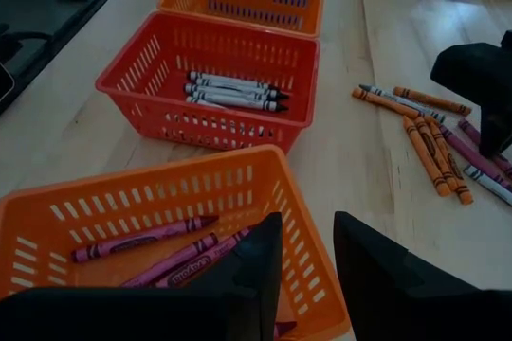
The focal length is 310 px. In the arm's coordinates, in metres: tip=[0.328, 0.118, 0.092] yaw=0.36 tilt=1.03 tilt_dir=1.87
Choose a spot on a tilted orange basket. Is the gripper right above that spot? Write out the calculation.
Tilted orange basket: pixel (83, 223)
Spot straight below the gripper: (273, 305)
Gap right in the picture ≈ -0.118 m
Gap up in the picture ≈ 0.036 m
Picture right, in the arm's axes = (cos(yaw), sin(yaw)) = (cos(0.36), sin(0.36)) = (0.936, 0.352)
Picture up, in the arm's axes = (-sin(yaw), cos(yaw)) = (-0.352, 0.936)
Move = gap right × picture right + gap up × picture up = -0.118 × (0.936, 0.352) + 0.036 × (-0.352, 0.936) = (-0.123, -0.008) m
Goal = tip + move = (0.328, 0.118) + (-0.123, -0.008) = (0.205, 0.110) m
Distance to move = √((-0.123)² + (-0.008)²) = 0.123 m
Lined up (within 0.02 m)? 0.123 ≥ 0.02, so no
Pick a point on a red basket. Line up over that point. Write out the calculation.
Red basket: pixel (211, 57)
Spot straight below the gripper: (273, 305)
Gap right in the picture ≈ -0.066 m
Gap up in the picture ≈ 0.218 m
Picture right, in the arm's axes = (cos(yaw), sin(yaw)) = (cos(0.36), sin(0.36)) = (0.936, 0.352)
Picture up, in the arm's axes = (-sin(yaw), cos(yaw)) = (-0.352, 0.936)
Move = gap right × picture right + gap up × picture up = -0.066 × (0.936, 0.352) + 0.218 × (-0.352, 0.936) = (-0.139, 0.181) m
Goal = tip + move = (0.328, 0.118) + (-0.139, 0.181) = (0.189, 0.299) m
Distance to move = √((-0.139)² + 0.181²) = 0.228 m
Already lined up (within 0.02 m)? 0.228 ≥ 0.02, so no
